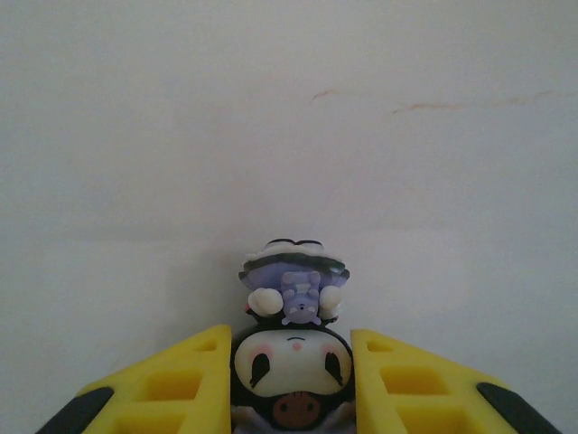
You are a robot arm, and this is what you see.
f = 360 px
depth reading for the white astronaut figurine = not visible
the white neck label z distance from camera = not found
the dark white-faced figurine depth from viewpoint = 7.8 cm
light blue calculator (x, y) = no light blue calculator in this image
